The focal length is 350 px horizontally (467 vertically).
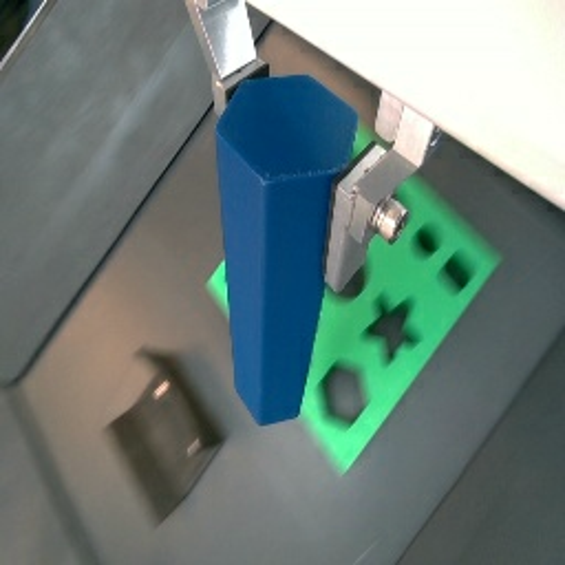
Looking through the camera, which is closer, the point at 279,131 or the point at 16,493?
the point at 279,131

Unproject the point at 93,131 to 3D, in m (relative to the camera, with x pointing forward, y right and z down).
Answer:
(0.487, -0.260, -0.162)

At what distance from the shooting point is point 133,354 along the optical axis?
497 mm

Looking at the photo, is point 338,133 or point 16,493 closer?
point 338,133

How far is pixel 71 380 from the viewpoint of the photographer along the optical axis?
518 millimetres

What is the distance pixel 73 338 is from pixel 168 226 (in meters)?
0.20

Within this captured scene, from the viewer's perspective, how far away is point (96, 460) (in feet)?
1.60

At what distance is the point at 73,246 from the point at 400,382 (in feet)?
1.56

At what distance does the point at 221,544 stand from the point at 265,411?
0.960 feet

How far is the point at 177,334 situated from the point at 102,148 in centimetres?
23.0

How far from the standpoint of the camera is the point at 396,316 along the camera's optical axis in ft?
1.35

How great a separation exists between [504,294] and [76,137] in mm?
576

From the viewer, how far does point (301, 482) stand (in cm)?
41.3

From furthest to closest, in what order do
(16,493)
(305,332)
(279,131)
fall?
(16,493) > (305,332) > (279,131)

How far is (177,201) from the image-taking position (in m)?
0.52

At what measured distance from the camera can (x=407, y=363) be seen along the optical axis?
358 millimetres

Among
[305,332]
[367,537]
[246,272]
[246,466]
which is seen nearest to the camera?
[246,272]

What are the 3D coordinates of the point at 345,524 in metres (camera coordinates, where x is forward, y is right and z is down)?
(0.393, 0.080, 0.209)

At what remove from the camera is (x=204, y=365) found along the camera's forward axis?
46.8cm

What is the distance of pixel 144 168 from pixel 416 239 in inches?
15.40

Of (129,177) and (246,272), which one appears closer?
(246,272)

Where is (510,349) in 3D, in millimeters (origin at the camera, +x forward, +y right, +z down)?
(379, 261, 56)

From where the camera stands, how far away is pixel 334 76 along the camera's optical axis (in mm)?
486
